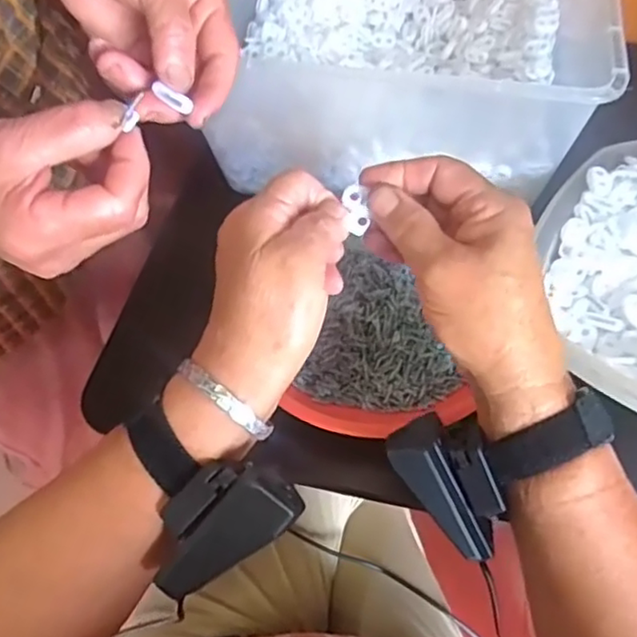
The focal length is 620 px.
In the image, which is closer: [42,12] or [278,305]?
[278,305]

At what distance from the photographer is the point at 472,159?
1.474 feet

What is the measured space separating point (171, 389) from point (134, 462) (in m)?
0.04

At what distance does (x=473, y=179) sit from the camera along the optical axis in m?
0.31

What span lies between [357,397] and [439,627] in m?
0.25

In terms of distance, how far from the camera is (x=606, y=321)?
37.0 centimetres

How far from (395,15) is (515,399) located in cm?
44.3

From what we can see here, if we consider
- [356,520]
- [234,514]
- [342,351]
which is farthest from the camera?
[356,520]

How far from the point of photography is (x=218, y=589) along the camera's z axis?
19.28 inches

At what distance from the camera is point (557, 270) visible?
391 mm

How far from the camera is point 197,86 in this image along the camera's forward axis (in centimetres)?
32.7

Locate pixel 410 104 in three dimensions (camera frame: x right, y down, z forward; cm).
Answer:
(7.6, -17.5, 51.0)

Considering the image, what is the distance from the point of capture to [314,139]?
18.18 inches

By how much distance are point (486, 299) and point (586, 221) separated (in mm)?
160

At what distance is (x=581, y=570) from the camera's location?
0.27 metres

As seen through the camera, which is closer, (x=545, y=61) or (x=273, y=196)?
(x=273, y=196)

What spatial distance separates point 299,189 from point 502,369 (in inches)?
5.20

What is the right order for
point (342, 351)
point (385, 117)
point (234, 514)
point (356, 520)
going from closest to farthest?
point (234, 514) → point (342, 351) → point (385, 117) → point (356, 520)

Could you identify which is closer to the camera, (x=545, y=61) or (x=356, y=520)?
(x=545, y=61)

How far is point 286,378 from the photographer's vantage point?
0.967 ft

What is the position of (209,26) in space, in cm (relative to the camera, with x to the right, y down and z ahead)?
(-5.8, -15.5, 33.0)

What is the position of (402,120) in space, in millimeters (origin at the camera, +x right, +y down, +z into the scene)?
(66, -156, 491)

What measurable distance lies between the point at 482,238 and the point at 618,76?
0.526ft
